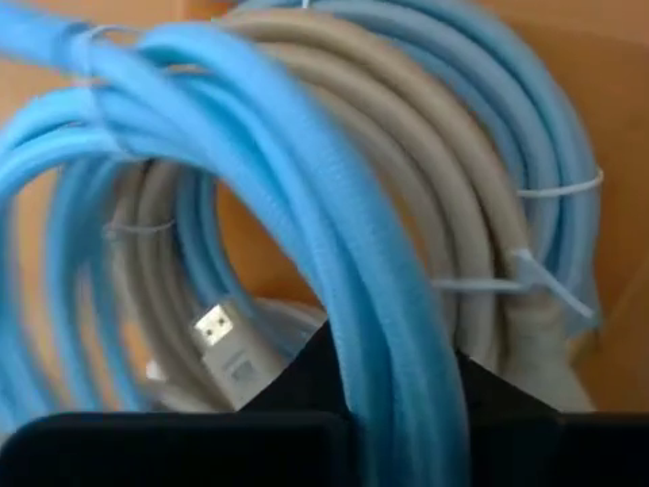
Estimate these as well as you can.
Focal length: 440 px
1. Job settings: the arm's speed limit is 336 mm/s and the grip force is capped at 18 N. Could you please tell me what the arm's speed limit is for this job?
The arm's speed limit is 336 mm/s.
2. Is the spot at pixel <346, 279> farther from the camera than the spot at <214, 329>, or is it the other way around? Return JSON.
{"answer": "spot at <214, 329>"}
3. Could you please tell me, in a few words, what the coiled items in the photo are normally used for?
Connecting electronic devices
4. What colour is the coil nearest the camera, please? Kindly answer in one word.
Blue
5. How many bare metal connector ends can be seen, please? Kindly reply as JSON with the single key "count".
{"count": 1}
